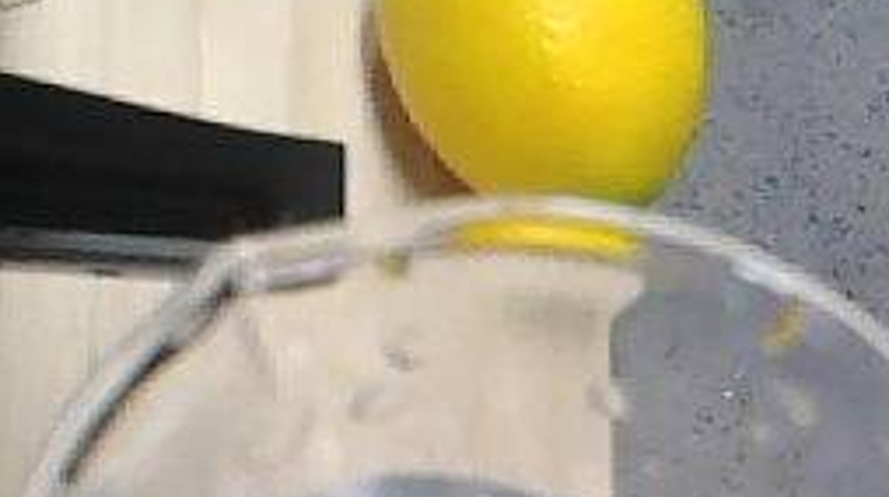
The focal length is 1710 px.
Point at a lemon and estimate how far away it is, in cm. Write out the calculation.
Location: (540, 15)
Edges: (376, 10), (705, 10)
Span in the image = 705 - 376 = 329 px
Real span ~ 6.5 cm
Distance from the camera = focal length * real span / span in the image = 1710 * 6.5 / 329 = 33.8 cm
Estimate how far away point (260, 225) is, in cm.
21.5
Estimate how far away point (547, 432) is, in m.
0.119
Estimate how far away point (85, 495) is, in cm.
10.2
